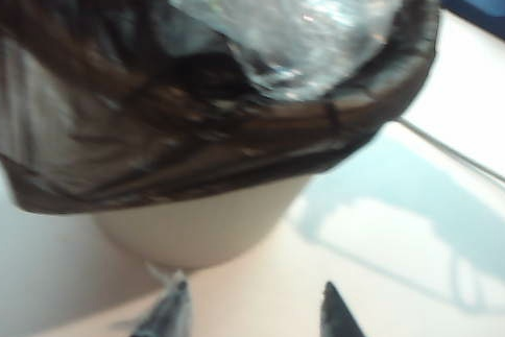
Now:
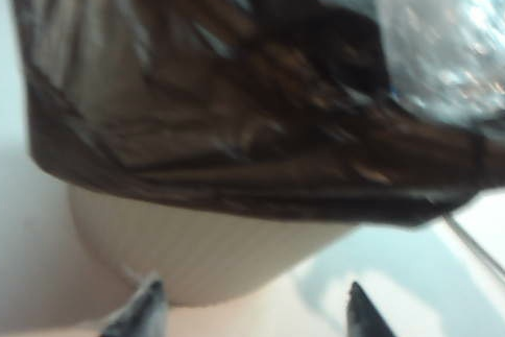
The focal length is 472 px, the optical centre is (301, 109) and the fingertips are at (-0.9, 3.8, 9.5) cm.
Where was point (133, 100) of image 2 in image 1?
[70, 151]
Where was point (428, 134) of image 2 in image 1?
[284, 115]
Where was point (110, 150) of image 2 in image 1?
[61, 189]
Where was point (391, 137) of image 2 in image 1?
[257, 124]
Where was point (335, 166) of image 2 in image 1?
[227, 153]
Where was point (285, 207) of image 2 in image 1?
[203, 188]
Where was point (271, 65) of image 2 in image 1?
[157, 102]
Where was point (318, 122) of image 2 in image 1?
[197, 132]
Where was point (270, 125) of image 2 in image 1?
[166, 142]
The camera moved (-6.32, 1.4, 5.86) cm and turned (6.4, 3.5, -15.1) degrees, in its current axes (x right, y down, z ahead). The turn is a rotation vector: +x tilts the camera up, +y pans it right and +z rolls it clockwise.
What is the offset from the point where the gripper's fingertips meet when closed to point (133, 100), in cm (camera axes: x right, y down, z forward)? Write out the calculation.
Same point in image 1: (70, 151)
Lens distortion: small
Corrected for the turn = (70, 151) rotated by (-6.4, -3.5, 15.1) degrees = (21, 138)
Parallax in x = 21 - 133 = -112 px
Pixels from centre = 21 - 301 = -280 px
Depth = (focal length * move right - pixels from centre * move ahead) / parallax = (472 * (-6.32) - (-280) * 5.86) / (-112) = (-2983.04 - (-1640.8)) / (-112) = -1342.24 / (-112) = 12.0 cm
Right of the camera = (x - centre x) * depth / focal length = (133 - 301) * 12.0 / 472 = -4.3 cm
Down from the camera = (y - centre y) * depth / focal length = (100 - 109) * 12.0 / 472 = -0.2 cm
Offset = (right, down, depth) - fingertips = (-4.3, -0.2, 12.0) - (-0.9, 3.8, 9.5) = (-3.4, -4.0, 2.5) cm
Between the fingers? no
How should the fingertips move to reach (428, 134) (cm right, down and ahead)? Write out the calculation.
Same point in image 1: (284, 115)
Lens distortion: small
Corrected for the turn = (284, 115) rotated by (-6.4, -3.5, 15.1) degrees = (247, 159)
Parallax in x = 247 - 428 = -181 px
Pixels from centre = 247 - 301 = -54 px
Depth = (focal length * move right - pixels from centre * move ahead) / parallax = (472 * (-6.32) - (-54) * 5.86) / (-181) = (-2983.04 - (-316.44)) / (-181) = -2666.6 / (-181) = 14.7 cm
Right of the camera = (x - centre x) * depth / focal length = (428 - 301) * 14.7 / 472 = 4.0 cm
Down from the camera = (y - centre y) * depth / focal length = (134 - 109) * 14.7 / 472 = 0.8 cm
Offset = (right, down, depth) - fingertips = (4.0, 0.8, 14.7) - (-0.9, 3.8, 9.5) = (4.9, -3.0, 5.2) cm
Between the fingers? no
